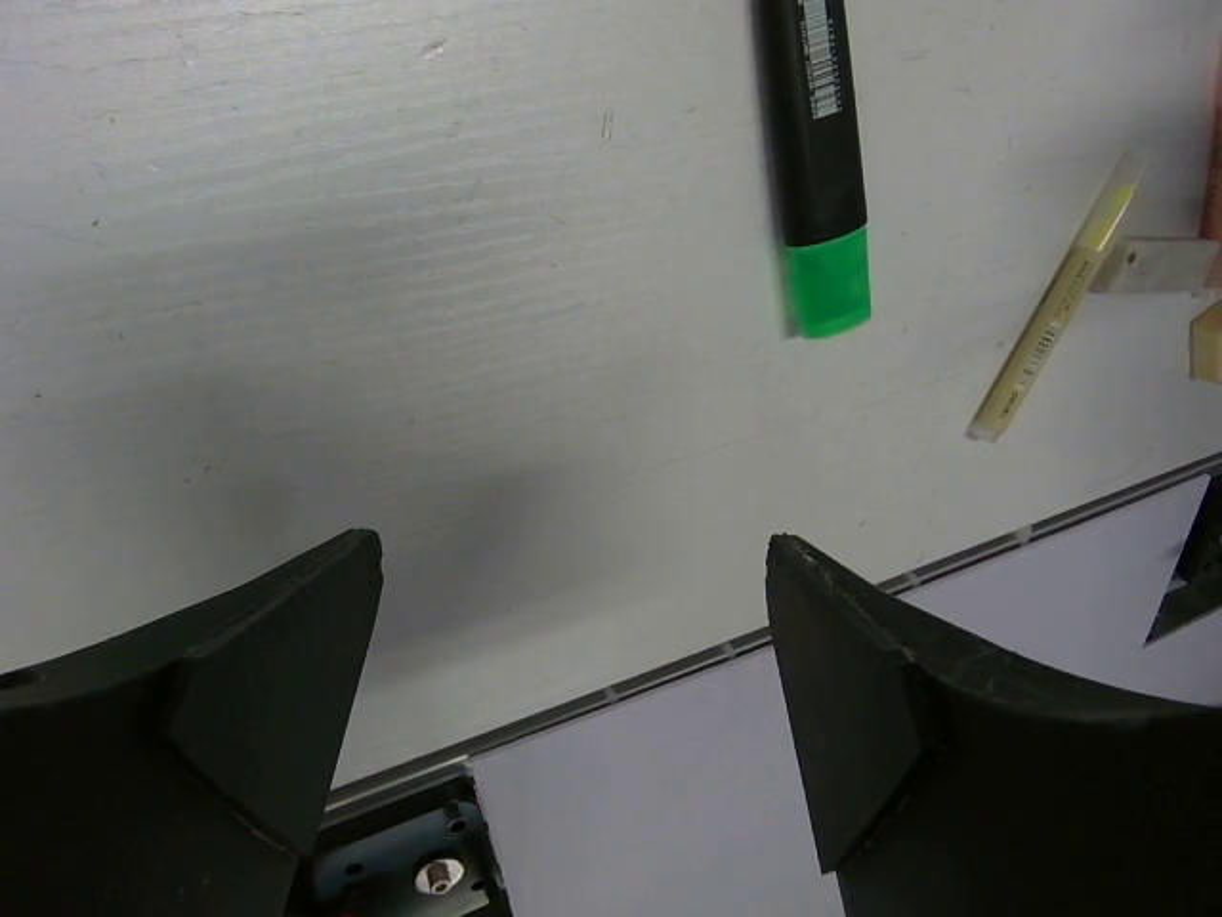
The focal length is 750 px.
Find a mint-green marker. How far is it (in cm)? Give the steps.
Position in the image: (804, 33)
Edge pixels: (774, 170), (860, 161)
Span in pixels = sqrt((860 - 774)**2 + (170 - 161)**2) = 86 px
True span ~ 2.5 cm
Depth = focal length * true span / span in pixels = 750 * 2.5 / 86 = 21.8 cm
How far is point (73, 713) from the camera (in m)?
0.064
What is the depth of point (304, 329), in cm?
19.8
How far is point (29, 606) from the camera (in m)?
0.203
